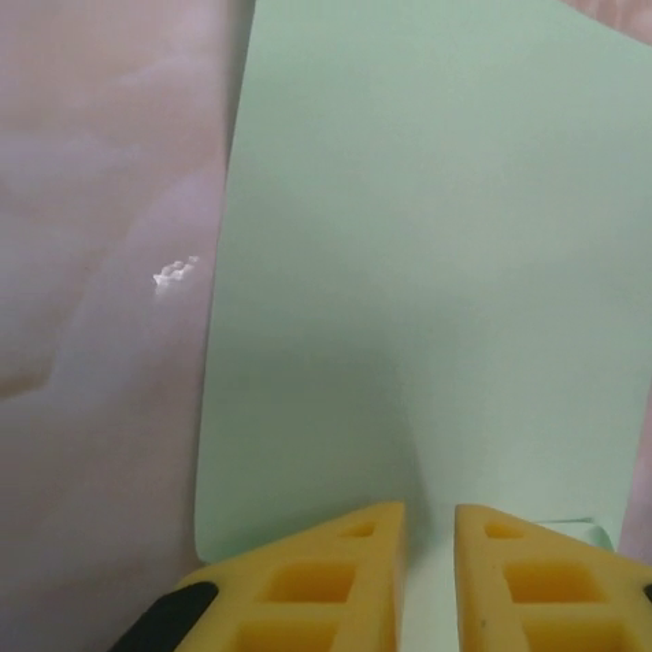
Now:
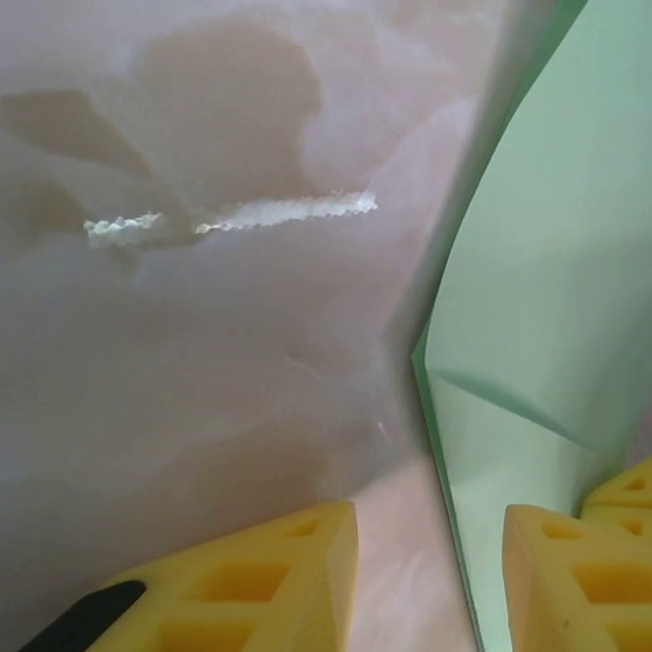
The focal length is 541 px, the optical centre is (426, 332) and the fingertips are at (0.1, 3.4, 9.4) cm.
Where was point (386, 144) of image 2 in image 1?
[69, 288]
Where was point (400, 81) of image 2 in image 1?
[59, 199]
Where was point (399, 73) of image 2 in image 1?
[52, 189]
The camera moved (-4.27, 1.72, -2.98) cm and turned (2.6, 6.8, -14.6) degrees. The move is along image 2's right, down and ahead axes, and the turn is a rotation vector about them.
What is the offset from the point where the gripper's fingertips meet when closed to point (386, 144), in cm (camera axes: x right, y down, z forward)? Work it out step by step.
Same point in image 1: (69, 288)
Lens distortion: small
Without the rotation = (69, 288) rotated by (-2.6, -6.8, 14.6) degrees = (-6, 205)
Disparity in x = -6 − 386 = -392 px
Pixels from centre = -6 − 426 = -432 px
Depth = (focal length × move right − pixels from centre × move ahead) / disparity = (541 × (-4.27) − (-432) × (-2.98)) / (-392) = (-2310.07 − 1287.36) / (-392) = -3597.43 / (-392) = 9.2 cm
Right of the camera = (x − centre x) × depth / focal length = (386 − 426) × 9.2 / 541 = -0.7 cm
Down from the camera = (y − centre y) × depth / focal length = (144 − 332) × 9.2 / 541 = -3.2 cm
Offset = (right, down, depth) − fingertips = (-0.7, -3.2, 9.2) − (0.1, 3.4, 9.4) = (-0.8, -6.6, -0.2) cm
Between the fingers? no
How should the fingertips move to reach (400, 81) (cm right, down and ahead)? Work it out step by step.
Same point in image 1: (59, 199)
Lens distortion: small
Without the rotation = (59, 199) rotated by (-2.6, -6.8, 14.6) degrees = (11, 111)
Disparity in x = 11 − 400 = -389 px
Pixels from centre = 11 − 426 = -415 px
Depth = (focal length × move right − pixels from centre × move ahead) / disparity = (541 × (-4.27) − (-415) × (-2.98)) / (-389) = (-2310.07 − 1236.7) / (-389) = -3546.77 / (-389) = 9.1 cm
Right of the camera = (x − centre x) × depth / focal length = (400 − 426) × 9.1 / 541 = -0.4 cm
Down from the camera = (y − centre y) × depth / focal length = (81 − 332) × 9.1 / 541 = -4.2 cm
Offset = (right, down, depth) − fingertips = (-0.4, -4.2, 9.1) − (0.1, 3.4, 9.4) = (-0.5, -7.6, -0.3) cm
Between the fingers? no
